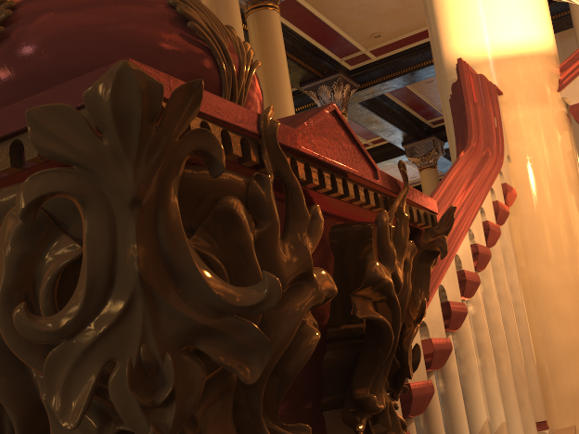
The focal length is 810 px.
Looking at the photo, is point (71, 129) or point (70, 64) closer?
point (71, 129)

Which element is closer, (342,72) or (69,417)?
(69,417)

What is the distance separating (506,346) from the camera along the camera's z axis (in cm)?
177

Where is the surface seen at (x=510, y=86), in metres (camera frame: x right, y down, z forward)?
(0.60, -0.35, 2.23)

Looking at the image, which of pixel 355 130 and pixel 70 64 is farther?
pixel 355 130

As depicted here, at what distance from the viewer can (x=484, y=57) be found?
2.26m

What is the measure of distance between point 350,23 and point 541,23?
905cm

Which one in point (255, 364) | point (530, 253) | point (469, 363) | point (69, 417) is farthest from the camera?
point (530, 253)

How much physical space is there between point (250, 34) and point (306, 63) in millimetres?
3048

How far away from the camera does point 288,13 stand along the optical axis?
10596 mm

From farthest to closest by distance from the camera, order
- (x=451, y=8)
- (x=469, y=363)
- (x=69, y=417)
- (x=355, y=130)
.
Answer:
1. (x=355, y=130)
2. (x=451, y=8)
3. (x=469, y=363)
4. (x=69, y=417)

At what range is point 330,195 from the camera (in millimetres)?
618

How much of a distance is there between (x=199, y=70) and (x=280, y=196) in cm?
12

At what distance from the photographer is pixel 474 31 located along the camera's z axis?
2289mm

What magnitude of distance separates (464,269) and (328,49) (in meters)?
10.5

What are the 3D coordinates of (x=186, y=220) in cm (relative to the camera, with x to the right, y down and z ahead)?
(-6, 0, 48)

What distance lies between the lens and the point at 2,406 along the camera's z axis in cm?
49

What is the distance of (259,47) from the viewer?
8.49 metres

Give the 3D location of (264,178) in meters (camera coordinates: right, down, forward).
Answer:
(-0.02, -0.02, 0.51)

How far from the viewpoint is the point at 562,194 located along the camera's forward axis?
216cm

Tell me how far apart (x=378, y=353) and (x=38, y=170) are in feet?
1.06

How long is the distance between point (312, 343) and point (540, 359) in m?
1.69

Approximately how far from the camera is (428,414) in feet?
4.24
